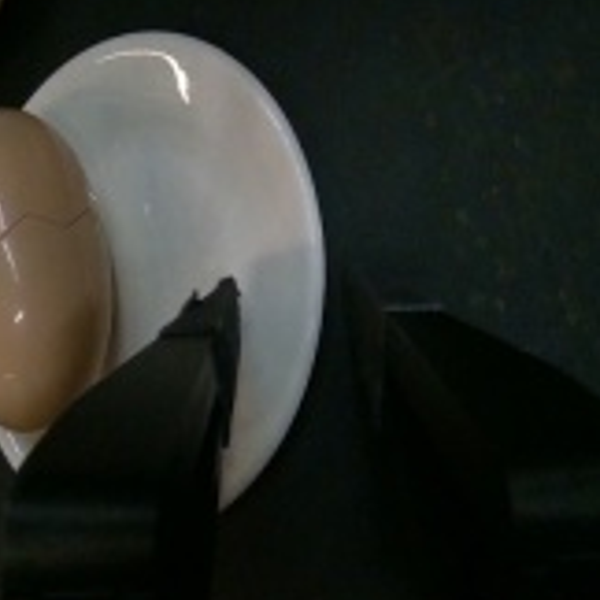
camera-to-point at 464,279 distance ... 142 mm
the point at 227,164 range from camera ... 150 mm
line length the point at 464,279 to the point at 227,164 ... 63 mm
the point at 279,46 depth ... 156 mm
